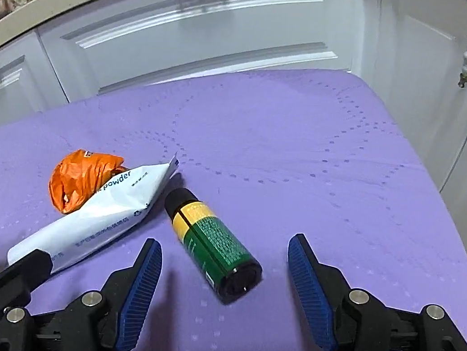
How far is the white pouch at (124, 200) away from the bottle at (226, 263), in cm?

Roughly 7.2 cm.

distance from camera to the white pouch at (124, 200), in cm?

It's 15.1 cm away.

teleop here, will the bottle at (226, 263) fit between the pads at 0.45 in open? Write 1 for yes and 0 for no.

0

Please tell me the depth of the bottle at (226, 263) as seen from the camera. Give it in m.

Its depth is about 0.114 m.

